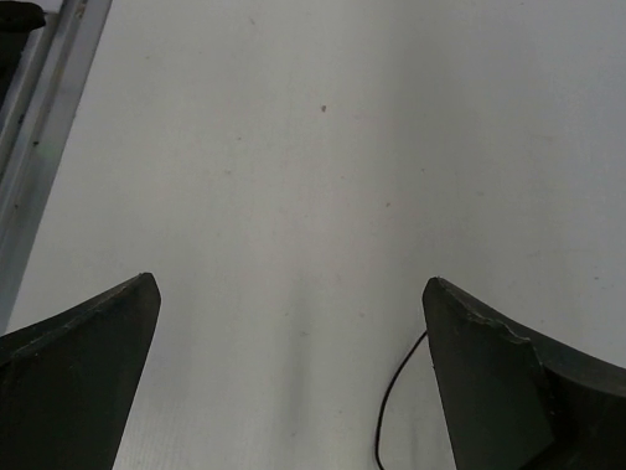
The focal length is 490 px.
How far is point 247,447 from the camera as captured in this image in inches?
12.23

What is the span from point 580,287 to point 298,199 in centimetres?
23.3

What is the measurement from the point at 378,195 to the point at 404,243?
1.81 inches

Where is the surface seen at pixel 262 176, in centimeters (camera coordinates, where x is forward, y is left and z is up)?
(39.3, 4.1, 4.7)

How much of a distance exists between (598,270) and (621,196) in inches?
3.16

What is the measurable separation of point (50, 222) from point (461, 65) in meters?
0.387

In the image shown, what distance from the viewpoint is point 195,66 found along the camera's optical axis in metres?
0.434

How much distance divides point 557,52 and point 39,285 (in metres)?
0.511

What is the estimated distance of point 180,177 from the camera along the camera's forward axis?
386 millimetres

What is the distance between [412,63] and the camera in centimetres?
45.9

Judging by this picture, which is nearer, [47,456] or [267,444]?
[47,456]

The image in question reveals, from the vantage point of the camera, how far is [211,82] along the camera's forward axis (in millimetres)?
428

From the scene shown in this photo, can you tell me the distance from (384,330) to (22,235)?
0.278 metres

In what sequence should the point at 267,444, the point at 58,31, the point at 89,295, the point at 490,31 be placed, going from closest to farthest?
the point at 267,444
the point at 89,295
the point at 58,31
the point at 490,31

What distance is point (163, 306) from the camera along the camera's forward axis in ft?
1.125

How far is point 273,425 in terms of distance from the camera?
0.317 m

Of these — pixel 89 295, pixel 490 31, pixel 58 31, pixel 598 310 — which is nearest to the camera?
pixel 89 295

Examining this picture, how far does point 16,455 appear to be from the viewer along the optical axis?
0.257ft

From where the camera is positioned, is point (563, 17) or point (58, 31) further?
point (563, 17)

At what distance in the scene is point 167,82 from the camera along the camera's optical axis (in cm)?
42.4

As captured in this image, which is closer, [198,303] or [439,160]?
[198,303]

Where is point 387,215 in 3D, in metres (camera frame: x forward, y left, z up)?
(0.390, -0.059, 0.016)

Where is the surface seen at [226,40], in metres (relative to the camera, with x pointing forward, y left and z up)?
(0.449, 0.081, 0.181)
